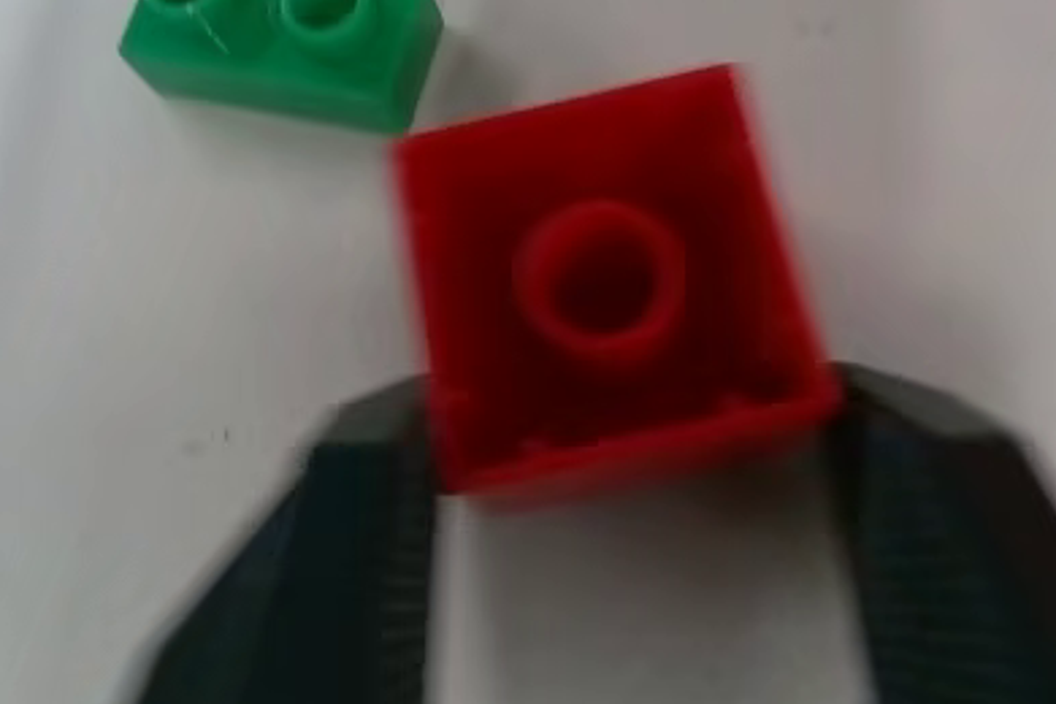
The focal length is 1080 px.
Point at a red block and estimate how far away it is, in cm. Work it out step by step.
Position in the image: (632, 372)
Opposite edges: (424, 329), (784, 248)
Apparent size = sqrt((784 - 424)^2 + (329 - 248)^2) = 369 px
Real size: about 3.3 cm
Distance from the camera = focal length * real size / apparent size = 1080 * 3.3 / 369 = 9.7 cm
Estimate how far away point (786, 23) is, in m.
0.126
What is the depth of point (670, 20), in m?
0.128
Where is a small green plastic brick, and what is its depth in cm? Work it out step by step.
Position in the image: (234, 25)
Opposite edges: (135, 7), (431, 59)
Apparent size = sqrt((431 - 135)^2 + (59 - 7)^2) = 301 px
Real size: about 3.6 cm
Distance from the camera = focal length * real size / apparent size = 1080 * 3.6 / 301 = 12.9 cm
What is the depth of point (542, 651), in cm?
9.9
